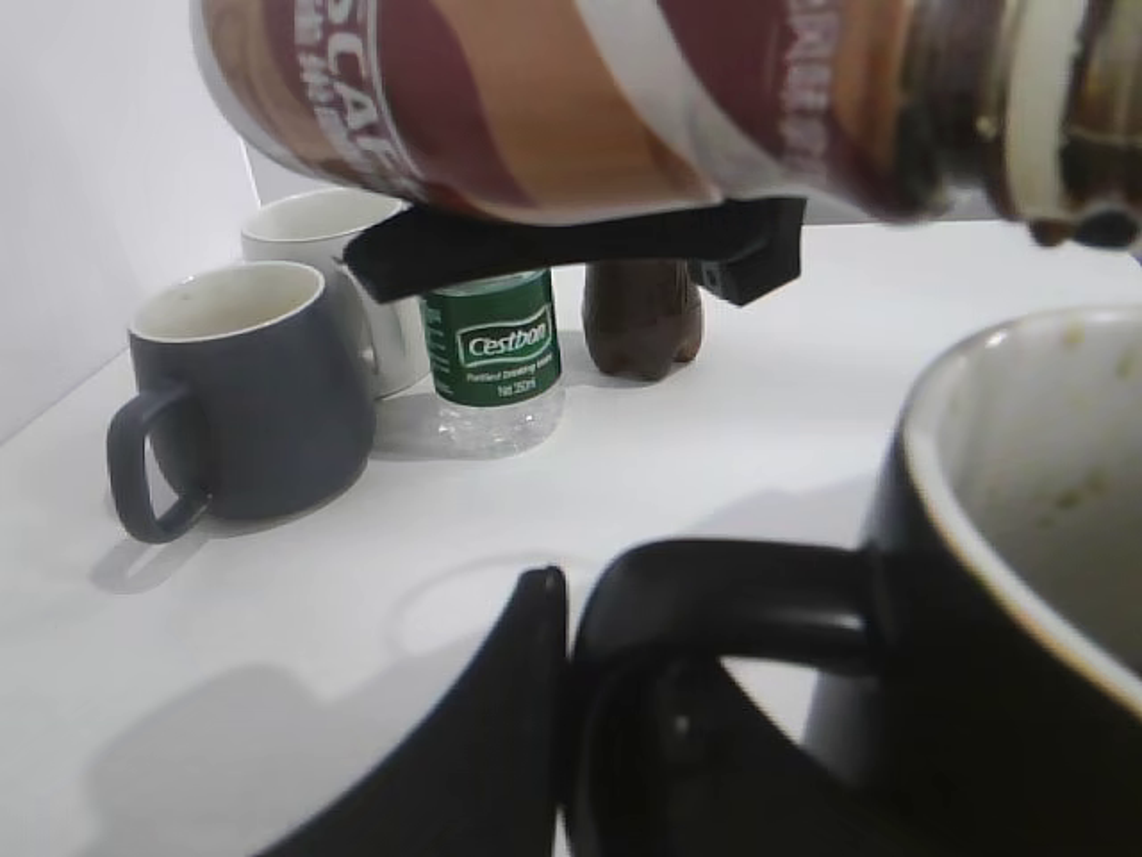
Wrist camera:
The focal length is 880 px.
Please report the distance between the lens and the dark grey mug at pixel (252, 406).
Around 33.6 centimeters.
In three-dimensional space, how far apart are the dark grey mug at pixel (252, 406) and the white mug at pixel (307, 227)?
Around 13.6 centimeters.
Estimate how far from the lens the white mug at pixel (307, 227) is.
Around 44.0 centimeters.
Quick check: width of the dark grey mug at pixel (252, 406)?
Around 10.1 centimeters.
